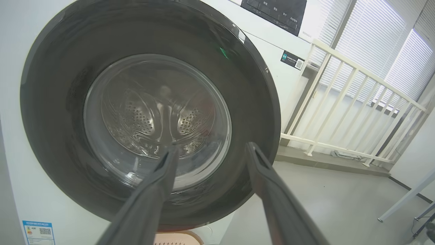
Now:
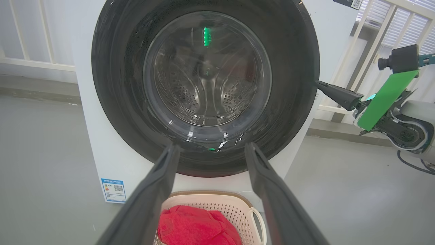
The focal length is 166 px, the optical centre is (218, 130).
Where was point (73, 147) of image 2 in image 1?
out of view
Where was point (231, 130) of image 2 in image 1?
[185, 166]
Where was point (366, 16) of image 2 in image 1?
[308, 59]
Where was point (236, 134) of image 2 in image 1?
[189, 171]
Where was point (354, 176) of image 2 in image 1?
[298, 198]
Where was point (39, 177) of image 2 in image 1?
out of view
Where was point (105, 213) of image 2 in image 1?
out of view
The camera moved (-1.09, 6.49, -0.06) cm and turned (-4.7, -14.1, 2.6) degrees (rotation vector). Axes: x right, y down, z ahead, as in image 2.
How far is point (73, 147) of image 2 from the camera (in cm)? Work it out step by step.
In image 1: out of view, so can't triangulate
Depth by eye ≈ 70.5 cm
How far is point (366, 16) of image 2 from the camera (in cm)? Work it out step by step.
In image 1: (308, 59)
Lens distortion: too large to triangulate
Depth by eye ≈ 111.4 cm
